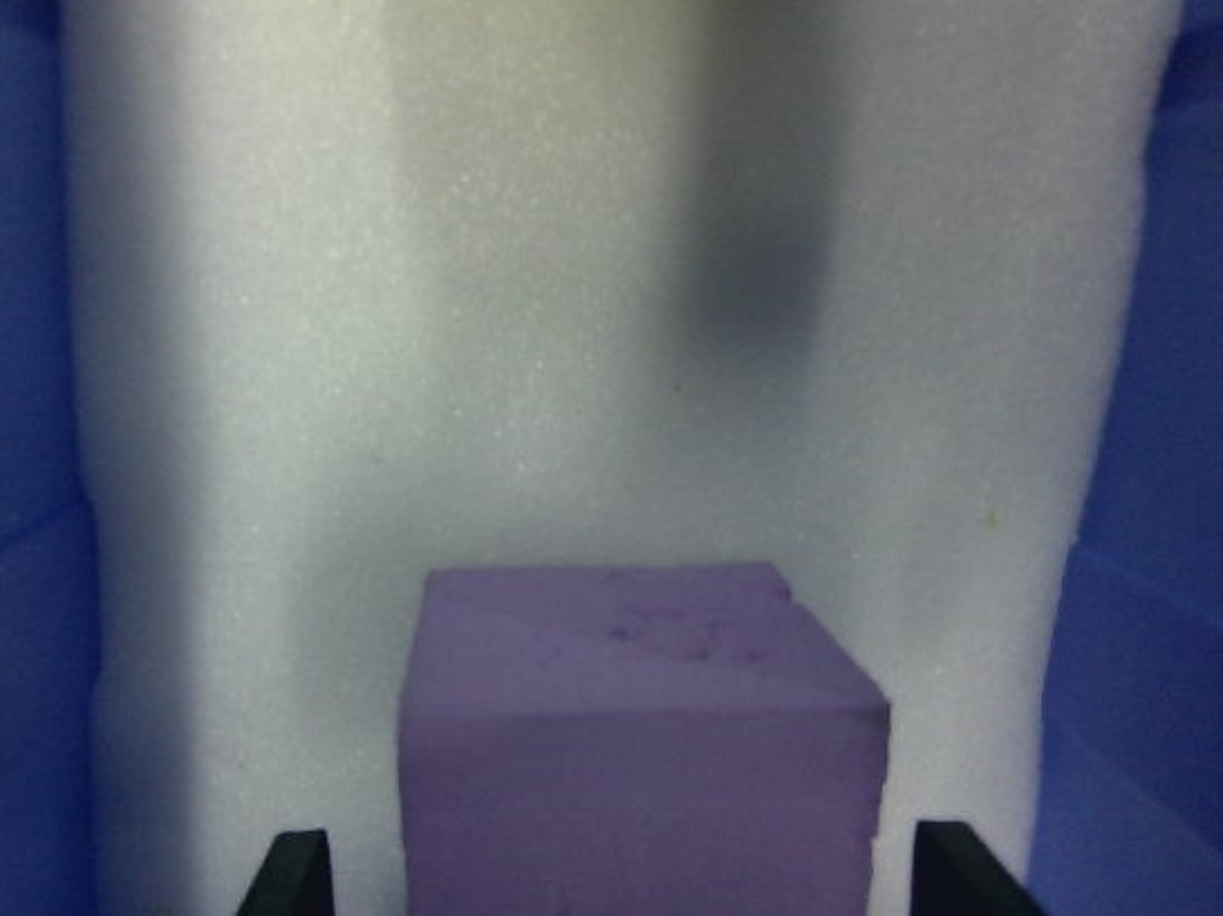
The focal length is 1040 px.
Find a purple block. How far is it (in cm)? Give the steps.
Pixel: (637, 791)
Endpoints: (402, 793), (881, 793)
Size in pixels = 881 - 402 = 479 px
True size ≈ 5.7 cm
Depth = focal length * true size / size in pixels = 1040 * 5.7 / 479 = 12.4 cm
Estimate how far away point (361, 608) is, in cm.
17.5
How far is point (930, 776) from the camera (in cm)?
18.5
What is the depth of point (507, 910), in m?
0.126
